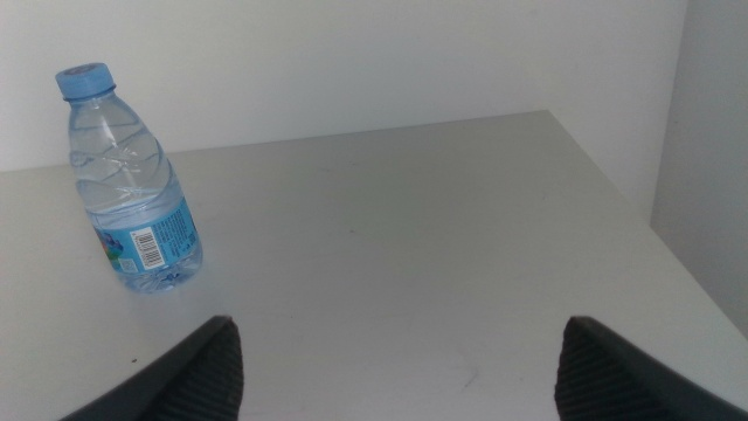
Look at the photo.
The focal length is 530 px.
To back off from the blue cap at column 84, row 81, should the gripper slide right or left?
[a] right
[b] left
[a] right
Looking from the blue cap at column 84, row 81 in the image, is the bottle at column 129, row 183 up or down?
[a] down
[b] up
[a] down
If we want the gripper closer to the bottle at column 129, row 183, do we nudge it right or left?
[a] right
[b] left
[b] left
